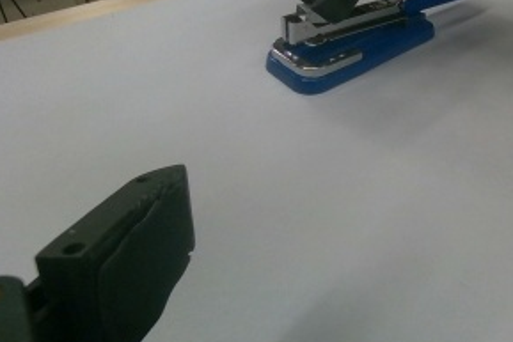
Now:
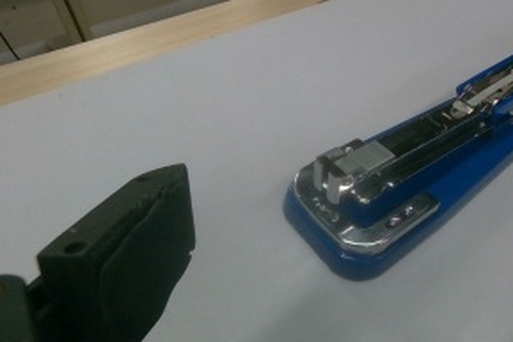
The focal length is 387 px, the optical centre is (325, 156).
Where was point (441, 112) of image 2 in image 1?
[368, 5]
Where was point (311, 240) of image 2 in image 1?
[282, 76]
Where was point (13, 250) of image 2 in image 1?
[98, 85]
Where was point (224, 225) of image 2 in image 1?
[228, 74]
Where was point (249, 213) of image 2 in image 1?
[244, 68]
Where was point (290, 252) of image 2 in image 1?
[268, 84]
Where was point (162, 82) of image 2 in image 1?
[183, 8]
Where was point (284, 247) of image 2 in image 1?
[265, 82]
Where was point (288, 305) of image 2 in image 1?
[266, 104]
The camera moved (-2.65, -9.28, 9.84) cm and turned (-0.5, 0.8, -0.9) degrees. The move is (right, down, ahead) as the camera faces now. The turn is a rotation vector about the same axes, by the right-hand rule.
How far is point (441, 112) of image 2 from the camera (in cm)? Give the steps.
Match in image 1: (368, 5)
Lens distortion: small
Corrected for the turn = (368, 5) rotated by (0.5, -0.8, 0.9) degrees = (365, 2)
Shift in y = 2 - 112 = -110 px
Pixels from centre = 2 - 156 = -154 px
Depth = (focal length · move down - pixels from centre · move ahead) / shift = (387 · (-9.28) - (-154) · 9.84) / (-110) = (-3591.36 - (-1515.36)) / (-110) = -2076 / (-110) = 18.9 cm
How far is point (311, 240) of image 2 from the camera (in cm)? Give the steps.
Match in image 1: (282, 76)
Lens distortion: small
Corrected for the turn = (282, 76) rotated by (0.5, -0.8, 0.9) degrees = (278, 72)
Shift in y = 72 - 240 = -168 px
Pixels from centre = 72 - 156 = -84 px
Depth = (focal length · move down - pixels from centre · move ahead) / shift = (387 · (-9.28) - (-84) · 9.84) / (-168) = (-3591.36 - (-826.56)) / (-168) = -2764.8 / (-168) = 16.5 cm
